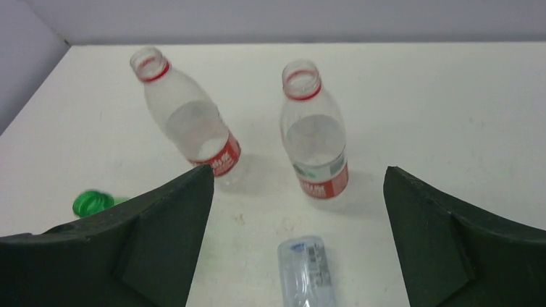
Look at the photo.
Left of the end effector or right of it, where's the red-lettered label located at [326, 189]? right
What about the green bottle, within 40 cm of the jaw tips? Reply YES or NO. YES
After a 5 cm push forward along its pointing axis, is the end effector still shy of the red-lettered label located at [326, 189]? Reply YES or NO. YES
